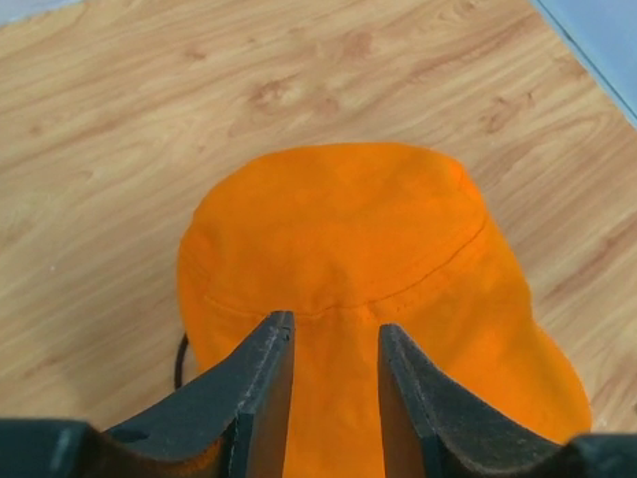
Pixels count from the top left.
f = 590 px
Find: distance between gripper tips and the orange hat.
[A] 159 millimetres
[B] 79 millimetres
[B] 79 millimetres
